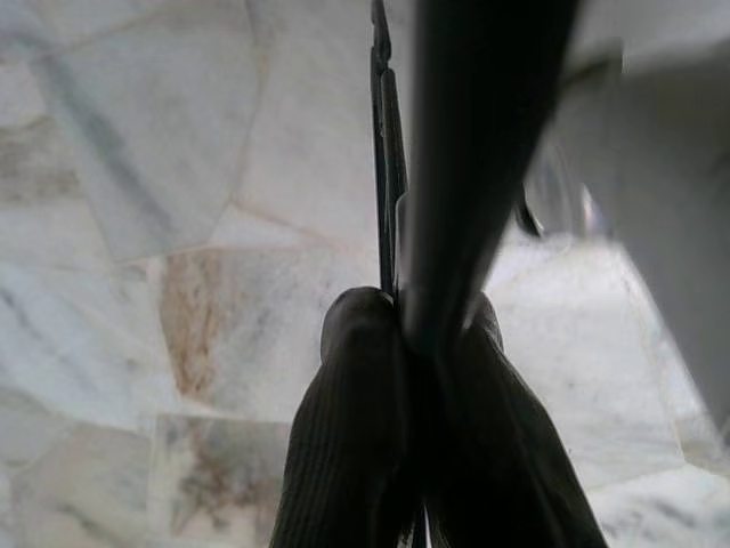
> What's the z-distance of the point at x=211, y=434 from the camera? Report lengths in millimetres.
About 870 mm.
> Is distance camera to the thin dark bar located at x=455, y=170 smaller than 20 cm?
yes
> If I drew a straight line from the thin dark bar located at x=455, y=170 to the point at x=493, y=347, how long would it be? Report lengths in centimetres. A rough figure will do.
Best guess: 3 cm.
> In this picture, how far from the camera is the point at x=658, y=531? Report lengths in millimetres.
Its depth is about 782 mm.
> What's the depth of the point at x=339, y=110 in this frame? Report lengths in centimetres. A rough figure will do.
It's about 60 cm away.
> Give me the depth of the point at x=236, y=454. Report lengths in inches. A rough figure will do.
The depth is 35 in.
